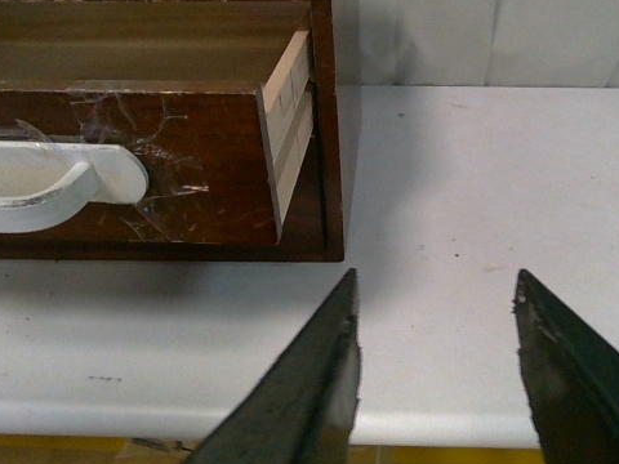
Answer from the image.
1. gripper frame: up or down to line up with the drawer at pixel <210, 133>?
Down.
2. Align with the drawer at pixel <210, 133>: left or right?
Left.
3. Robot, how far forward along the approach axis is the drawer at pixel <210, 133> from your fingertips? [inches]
4.2 inches.
